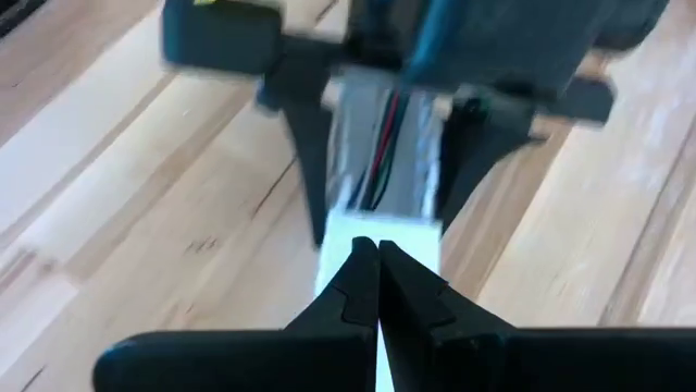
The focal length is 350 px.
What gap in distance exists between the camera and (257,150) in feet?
0.684

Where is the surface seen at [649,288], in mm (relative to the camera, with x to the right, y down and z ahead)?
(184, 55, 213)

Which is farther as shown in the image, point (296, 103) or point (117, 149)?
point (117, 149)

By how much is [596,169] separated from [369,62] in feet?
0.594

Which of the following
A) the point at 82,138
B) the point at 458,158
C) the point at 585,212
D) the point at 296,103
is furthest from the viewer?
the point at 585,212

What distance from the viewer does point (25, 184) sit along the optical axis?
0.623ft

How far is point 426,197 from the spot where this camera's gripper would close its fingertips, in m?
0.077

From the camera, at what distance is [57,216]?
188 millimetres

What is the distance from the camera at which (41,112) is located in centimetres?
20.0

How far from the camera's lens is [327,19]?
0.774ft

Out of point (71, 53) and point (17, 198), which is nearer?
point (17, 198)

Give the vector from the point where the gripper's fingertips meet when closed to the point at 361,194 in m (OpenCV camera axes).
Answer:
(-0.003, -0.020, 0.062)

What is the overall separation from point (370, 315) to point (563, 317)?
0.192 m

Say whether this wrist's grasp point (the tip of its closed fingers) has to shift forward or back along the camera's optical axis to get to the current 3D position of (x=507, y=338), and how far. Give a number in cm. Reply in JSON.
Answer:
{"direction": "back", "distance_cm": 7.2}

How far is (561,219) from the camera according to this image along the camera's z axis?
0.717ft

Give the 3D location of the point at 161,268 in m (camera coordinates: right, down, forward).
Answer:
(-0.098, 0.038, 0.187)

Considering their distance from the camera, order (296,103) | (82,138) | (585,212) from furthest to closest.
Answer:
1. (585,212)
2. (82,138)
3. (296,103)

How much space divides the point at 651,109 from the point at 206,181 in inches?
11.86

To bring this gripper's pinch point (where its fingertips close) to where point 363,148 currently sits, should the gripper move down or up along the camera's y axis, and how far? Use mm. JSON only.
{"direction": "up", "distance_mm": 41}

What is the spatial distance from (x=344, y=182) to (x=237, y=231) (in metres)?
0.070

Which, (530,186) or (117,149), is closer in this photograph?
(117,149)

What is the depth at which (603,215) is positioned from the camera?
222mm

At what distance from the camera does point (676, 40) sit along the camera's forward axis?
263mm

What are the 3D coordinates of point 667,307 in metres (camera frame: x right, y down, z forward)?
(0.193, 0.066, 0.211)

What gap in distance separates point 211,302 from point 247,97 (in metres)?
0.120

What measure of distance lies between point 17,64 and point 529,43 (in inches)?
10.50

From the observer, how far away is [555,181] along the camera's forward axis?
0.737 ft
